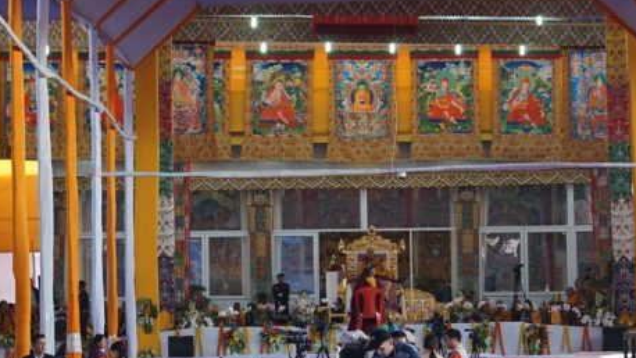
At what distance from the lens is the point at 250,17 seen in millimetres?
39325

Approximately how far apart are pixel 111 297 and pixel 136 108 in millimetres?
6972

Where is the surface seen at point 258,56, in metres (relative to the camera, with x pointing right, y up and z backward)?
(-1.30, 2.71, -39.65)

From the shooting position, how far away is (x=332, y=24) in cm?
3929

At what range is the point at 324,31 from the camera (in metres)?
39.3

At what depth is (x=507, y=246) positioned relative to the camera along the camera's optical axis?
41.1 meters

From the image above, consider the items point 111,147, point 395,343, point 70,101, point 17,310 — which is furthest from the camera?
point 111,147

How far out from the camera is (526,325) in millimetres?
35606

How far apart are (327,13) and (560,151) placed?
19.4 feet

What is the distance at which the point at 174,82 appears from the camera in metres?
39.1

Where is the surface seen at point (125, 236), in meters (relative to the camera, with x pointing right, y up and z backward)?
(-3.62, -1.09, -33.77)

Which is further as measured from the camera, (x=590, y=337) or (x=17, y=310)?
(x=590, y=337)

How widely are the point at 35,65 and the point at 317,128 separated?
54.5 feet

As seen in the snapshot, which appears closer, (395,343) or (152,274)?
(395,343)

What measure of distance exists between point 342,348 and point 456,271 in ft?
54.5

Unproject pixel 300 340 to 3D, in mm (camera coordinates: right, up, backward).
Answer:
(-306, -2811, -31411)

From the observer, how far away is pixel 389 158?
39790mm

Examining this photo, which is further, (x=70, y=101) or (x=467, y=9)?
(x=467, y=9)

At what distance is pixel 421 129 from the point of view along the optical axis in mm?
39984

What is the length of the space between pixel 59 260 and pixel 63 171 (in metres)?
2.58

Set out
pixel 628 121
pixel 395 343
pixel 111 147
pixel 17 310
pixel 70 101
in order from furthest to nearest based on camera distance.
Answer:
pixel 628 121
pixel 111 147
pixel 70 101
pixel 17 310
pixel 395 343

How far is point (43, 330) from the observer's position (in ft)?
84.0

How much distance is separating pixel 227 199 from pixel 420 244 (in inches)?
177
